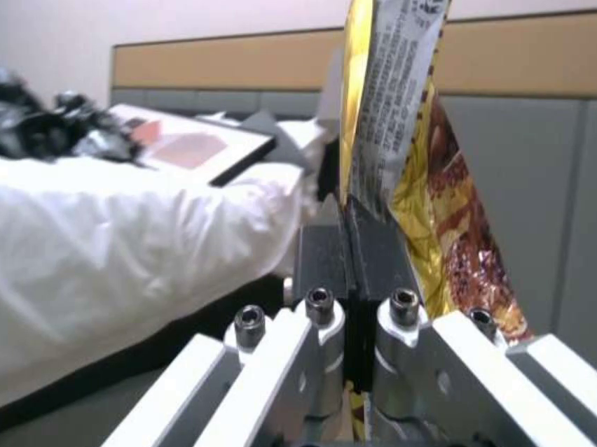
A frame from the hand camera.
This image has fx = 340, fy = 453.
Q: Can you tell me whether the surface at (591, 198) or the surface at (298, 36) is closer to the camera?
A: the surface at (591, 198)
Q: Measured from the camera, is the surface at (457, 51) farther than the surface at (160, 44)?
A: no
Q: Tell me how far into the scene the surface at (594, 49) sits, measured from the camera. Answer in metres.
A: approx. 1.07 m
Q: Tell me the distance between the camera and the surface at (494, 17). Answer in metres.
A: approx. 1.21 m
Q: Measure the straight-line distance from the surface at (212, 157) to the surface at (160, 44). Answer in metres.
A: approx. 1.22 m
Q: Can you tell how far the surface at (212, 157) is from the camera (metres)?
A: approx. 1.17 m
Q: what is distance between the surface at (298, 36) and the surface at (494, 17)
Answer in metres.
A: approx. 0.82 m
